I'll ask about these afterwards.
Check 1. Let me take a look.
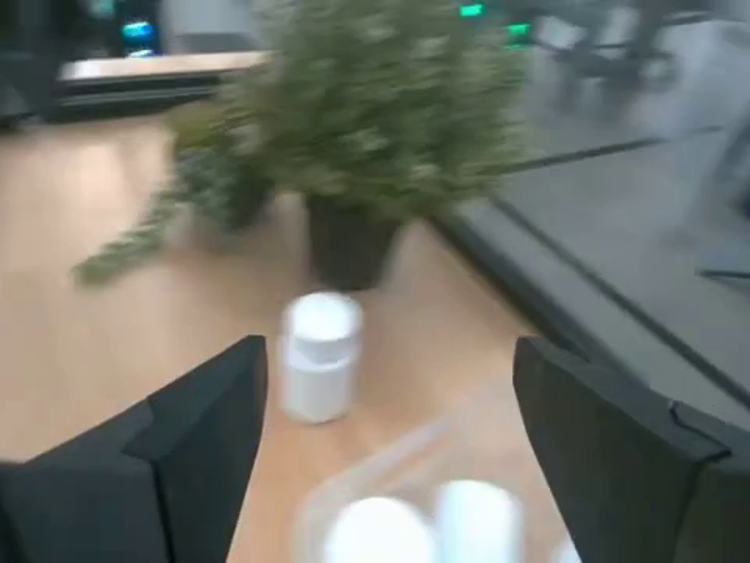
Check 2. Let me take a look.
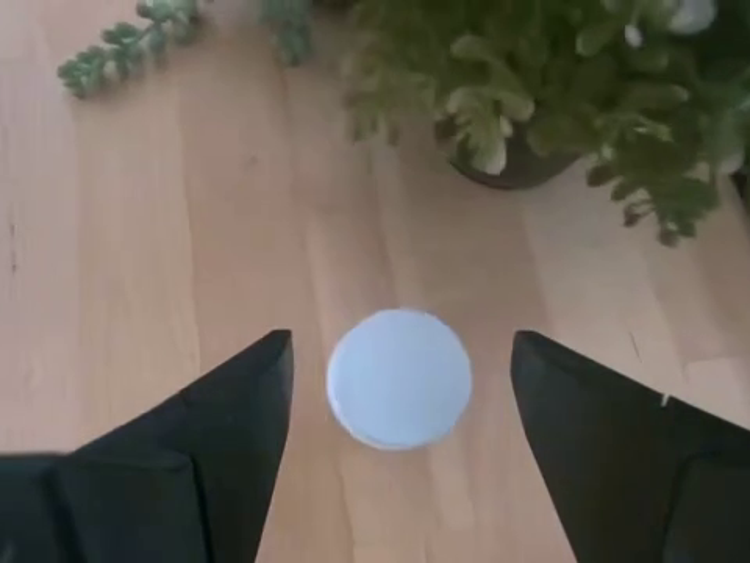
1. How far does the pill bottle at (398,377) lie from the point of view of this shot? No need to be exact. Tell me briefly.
Roughly 0.13 m.
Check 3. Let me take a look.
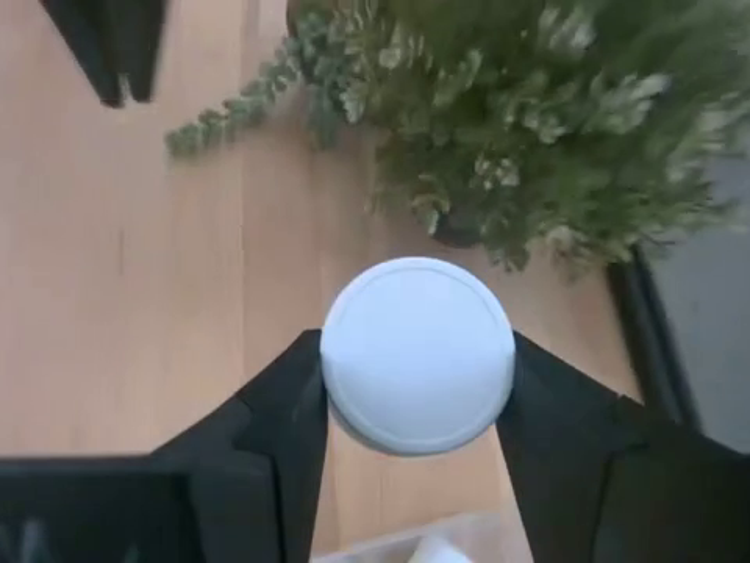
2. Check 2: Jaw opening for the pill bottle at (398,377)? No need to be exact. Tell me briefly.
Probably around 0.04 m.
